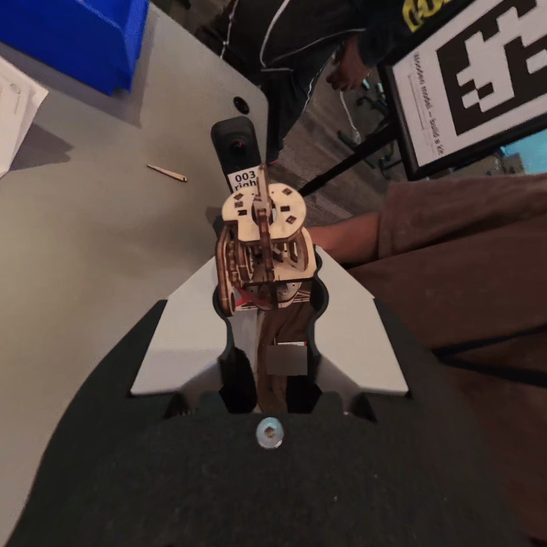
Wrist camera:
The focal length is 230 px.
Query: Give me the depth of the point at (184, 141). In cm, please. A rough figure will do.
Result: around 36 centimetres
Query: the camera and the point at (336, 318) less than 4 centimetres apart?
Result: no
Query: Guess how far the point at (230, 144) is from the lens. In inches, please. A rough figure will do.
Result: around 9 inches
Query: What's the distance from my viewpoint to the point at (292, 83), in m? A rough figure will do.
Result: around 0.67 metres
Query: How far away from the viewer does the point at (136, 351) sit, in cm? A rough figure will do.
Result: around 7 centimetres
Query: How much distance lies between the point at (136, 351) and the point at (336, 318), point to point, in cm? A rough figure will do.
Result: around 7 centimetres
